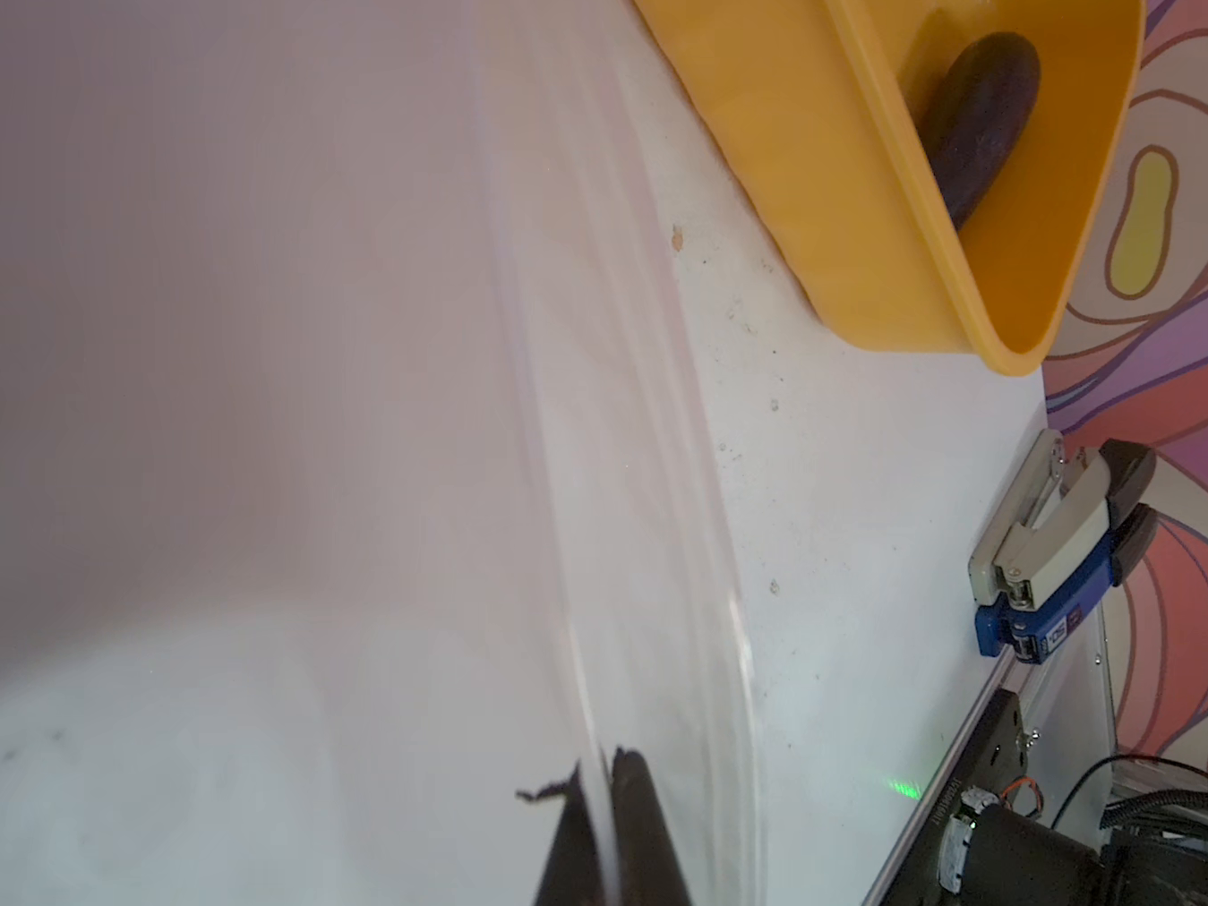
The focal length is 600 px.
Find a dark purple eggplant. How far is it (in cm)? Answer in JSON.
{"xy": [985, 98], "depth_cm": 26.8}
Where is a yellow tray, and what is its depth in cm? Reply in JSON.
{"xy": [811, 16], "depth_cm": 15.2}
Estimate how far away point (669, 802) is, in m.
0.23
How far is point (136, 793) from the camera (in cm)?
11.9
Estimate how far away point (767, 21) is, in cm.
16.0
